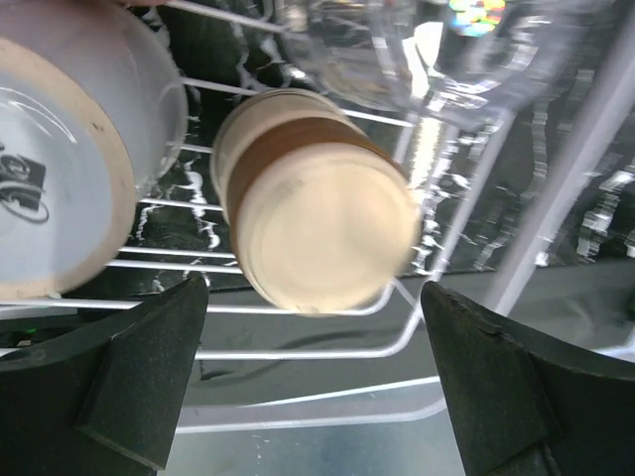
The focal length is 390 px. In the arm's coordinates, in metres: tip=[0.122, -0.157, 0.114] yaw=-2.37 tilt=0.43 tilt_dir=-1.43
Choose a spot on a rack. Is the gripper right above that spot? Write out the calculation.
Rack: pixel (611, 99)
Where the gripper would land: (313, 291)
Error right in the image ~ 0.095 m
Error up in the image ~ 0.070 m
Image right, in the arm's axes = (cos(yaw), sin(yaw)) = (cos(-2.37), sin(-2.37)) = (-0.717, -0.697)
Image up, in the arm's axes = (-sin(yaw), cos(yaw)) = (0.697, -0.717)
Move = error right * image right + error up * image up = 0.095 * (-0.717, -0.697) + 0.070 * (0.697, -0.717) = (-0.019, -0.116) m
New position = tip + move = (0.122, -0.157) + (-0.019, -0.116) = (0.103, -0.273) m
Distance to move = sqrt((-0.019)**2 + (-0.116)**2) = 0.118 m
Lined up (within 0.02 m)? 0.118 >= 0.02, so no
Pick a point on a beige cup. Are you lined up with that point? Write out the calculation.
Beige cup: pixel (320, 210)
Where the gripper would land: (313, 291)
Error right in the image ~ 0.000 m
Error up in the image ~ 0.037 m
Image right, in the arm's axes = (cos(yaw), sin(yaw)) = (cos(-2.37), sin(-2.37)) = (-0.717, -0.697)
Image up, in the arm's axes = (-sin(yaw), cos(yaw)) = (0.697, -0.717)
Move = error right * image right + error up * image up = 0.000 * (-0.717, -0.697) + 0.037 * (0.697, -0.717) = (0.026, -0.027) m
New position = tip + move = (0.122, -0.157) + (0.026, -0.027) = (0.148, -0.184) m
Distance to move = sqrt(0.026**2 + (-0.027)**2) = 0.037 m
Lined up (within 0.02 m)? 0.037 >= 0.02, so no
